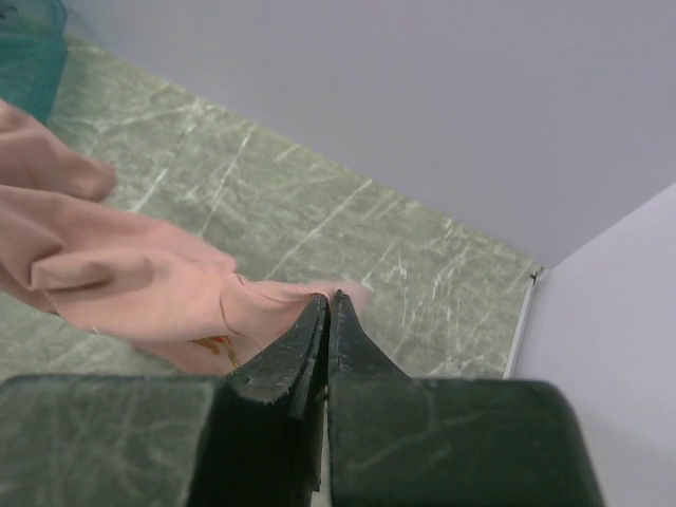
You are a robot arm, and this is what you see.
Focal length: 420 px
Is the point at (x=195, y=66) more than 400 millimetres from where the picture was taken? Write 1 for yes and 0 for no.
1

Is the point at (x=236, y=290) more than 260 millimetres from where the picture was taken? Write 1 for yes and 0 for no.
0

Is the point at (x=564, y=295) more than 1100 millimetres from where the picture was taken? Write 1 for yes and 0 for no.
0

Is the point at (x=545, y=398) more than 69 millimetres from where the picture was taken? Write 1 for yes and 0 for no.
0

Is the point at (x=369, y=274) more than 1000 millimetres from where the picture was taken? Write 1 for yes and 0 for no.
0

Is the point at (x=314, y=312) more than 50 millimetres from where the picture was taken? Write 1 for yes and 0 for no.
1

